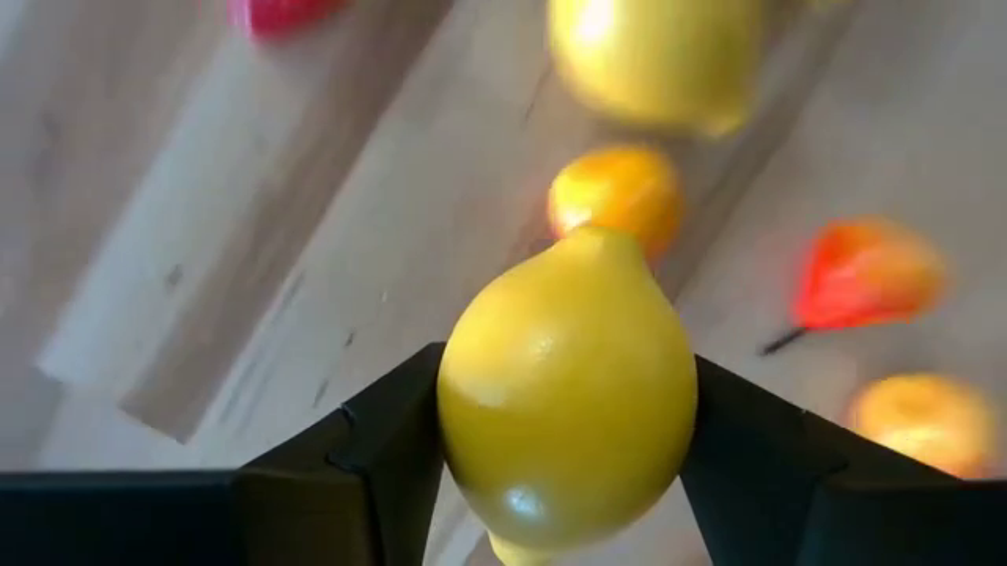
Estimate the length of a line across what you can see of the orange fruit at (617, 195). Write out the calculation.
True size ≈ 3.2 cm
Edge pixels: (553, 180), (682, 211)
Size in the image = √((682 - 553)² + (211 - 180)²) = 133 px
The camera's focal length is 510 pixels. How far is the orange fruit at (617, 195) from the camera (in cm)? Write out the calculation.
Depth = focal length × true size / size in the image = 510 × 3.2 / 133 = 12.3 cm
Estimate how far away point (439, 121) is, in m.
0.14
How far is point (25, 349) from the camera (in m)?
0.13
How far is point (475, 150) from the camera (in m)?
0.14
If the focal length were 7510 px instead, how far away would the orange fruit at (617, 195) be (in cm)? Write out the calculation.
Depth = focal length × true size / size in the image = 7510 × 3.2 / 133 = 180.7 cm
